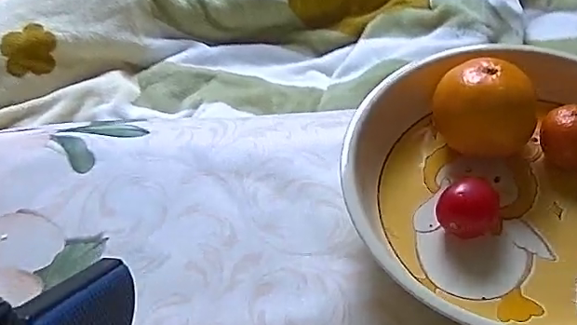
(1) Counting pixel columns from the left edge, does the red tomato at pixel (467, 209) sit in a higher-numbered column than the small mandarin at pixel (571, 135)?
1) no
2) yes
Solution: 1
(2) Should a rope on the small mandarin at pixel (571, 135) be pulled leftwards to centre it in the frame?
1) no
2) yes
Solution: 2
